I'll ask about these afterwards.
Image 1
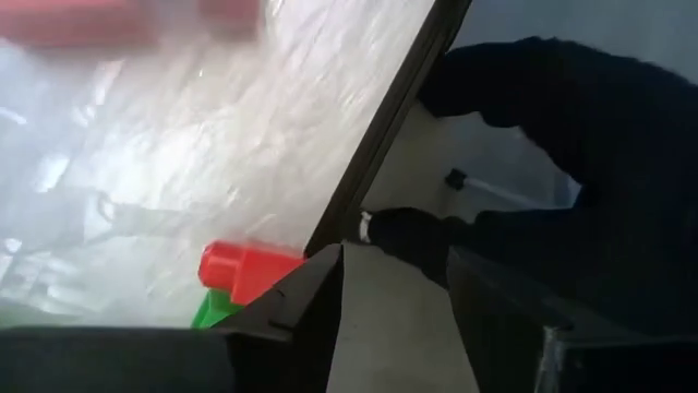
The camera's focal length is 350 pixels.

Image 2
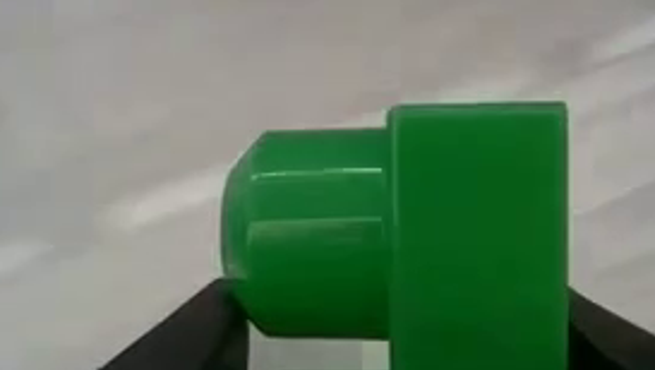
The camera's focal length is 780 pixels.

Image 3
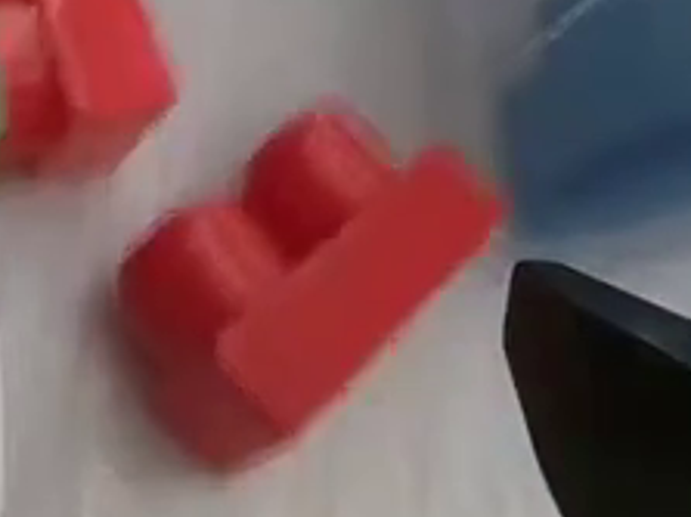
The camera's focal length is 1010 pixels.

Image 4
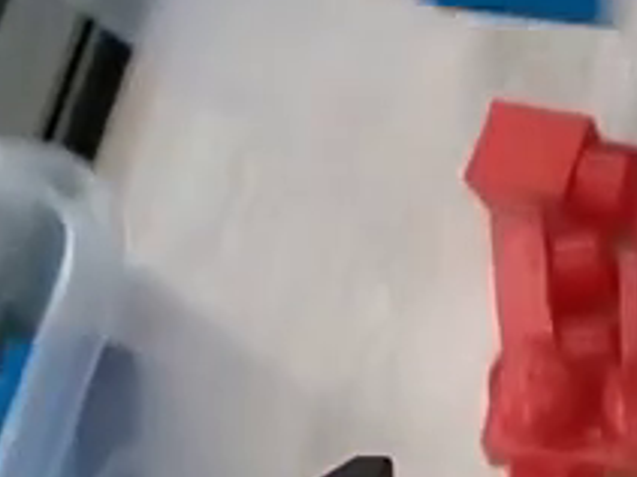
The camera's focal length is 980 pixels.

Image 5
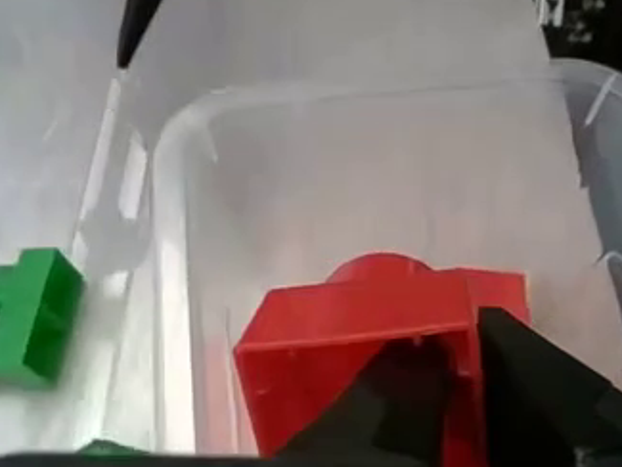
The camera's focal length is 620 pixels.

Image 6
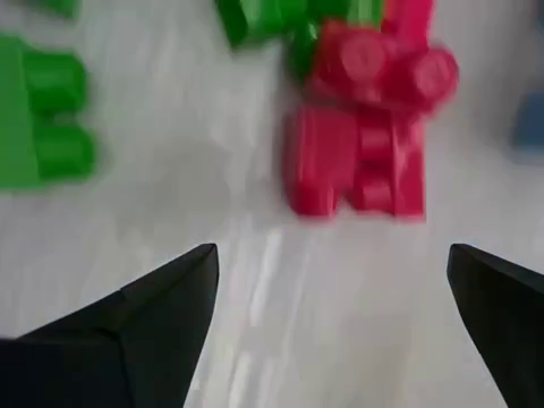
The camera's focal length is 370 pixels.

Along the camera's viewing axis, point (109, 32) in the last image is 0.188 m out.
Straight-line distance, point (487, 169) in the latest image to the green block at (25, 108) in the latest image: 0.265 m.
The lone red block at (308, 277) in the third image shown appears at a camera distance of 0.159 m.
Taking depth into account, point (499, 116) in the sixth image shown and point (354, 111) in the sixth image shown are 0.134 m apart.
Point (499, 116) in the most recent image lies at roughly 0.240 m from the camera.
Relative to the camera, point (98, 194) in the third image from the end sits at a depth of 0.254 m.
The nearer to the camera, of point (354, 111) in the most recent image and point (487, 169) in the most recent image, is point (354, 111) in the most recent image.
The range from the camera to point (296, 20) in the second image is 0.197 m.
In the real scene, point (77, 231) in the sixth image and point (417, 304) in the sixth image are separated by 0.210 m, point to point.
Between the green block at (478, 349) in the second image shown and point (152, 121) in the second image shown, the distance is 0.124 m.
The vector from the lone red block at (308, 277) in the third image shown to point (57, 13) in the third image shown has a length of 0.057 m.
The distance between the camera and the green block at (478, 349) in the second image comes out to 0.082 m.
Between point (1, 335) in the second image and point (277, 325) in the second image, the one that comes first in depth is point (277, 325) in the second image.
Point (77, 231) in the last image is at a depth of 0.194 m.
